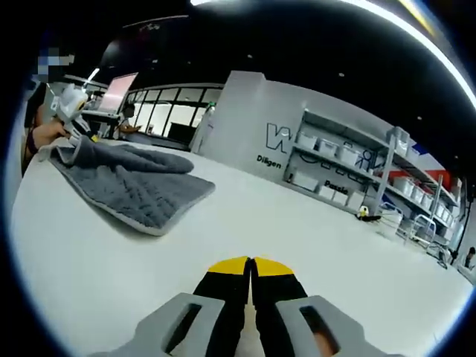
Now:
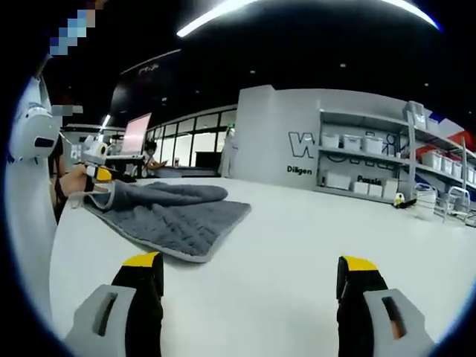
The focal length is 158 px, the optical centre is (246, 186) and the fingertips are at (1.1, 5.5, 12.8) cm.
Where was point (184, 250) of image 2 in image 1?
[138, 219]
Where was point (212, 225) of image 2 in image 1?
[172, 198]
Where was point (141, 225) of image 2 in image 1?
[101, 187]
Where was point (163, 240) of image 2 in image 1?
[119, 205]
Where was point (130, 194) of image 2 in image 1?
[96, 149]
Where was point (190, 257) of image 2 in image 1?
[143, 228]
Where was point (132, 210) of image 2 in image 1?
[95, 170]
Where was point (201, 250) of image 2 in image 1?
[157, 222]
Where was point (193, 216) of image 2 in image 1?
[155, 185]
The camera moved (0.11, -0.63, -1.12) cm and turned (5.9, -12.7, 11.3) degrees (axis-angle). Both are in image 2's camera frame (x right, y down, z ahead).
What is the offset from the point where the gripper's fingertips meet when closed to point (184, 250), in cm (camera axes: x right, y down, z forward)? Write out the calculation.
In image 1: (138, 219)
Lens distortion: too large to triangulate
Depth ≈ 15.3 cm
Right of the camera ≈ -6.8 cm
Down from the camera ≈ 7.0 cm
Offset = (right, down, depth) - fingertips = (-6.8, 7.0, 15.3) - (1.1, 5.5, 12.8) = (-7.9, 1.5, 2.5) cm
Would closing now pinch that exact spot? no
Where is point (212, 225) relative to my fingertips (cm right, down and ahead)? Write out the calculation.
In image 1: (172, 198)
Lens distortion: small
Corrected for the turn = (172, 198) rotated by (-5.9, 12.7, -11.3) degrees = (215, 223)
Parallax in x = 215 - 212 = 3 px, too small to triangulate
Depth ≈ 25.1 cm
Right of the camera ≈ -5.6 cm
Down from the camera ≈ 6.5 cm
Offset = (right, down, depth) - fingertips = (-5.6, 6.5, 25.1) - (1.1, 5.5, 12.8) = (-6.7, 1.0, 12.3) cm
Would closing now pinch that exact spot? no
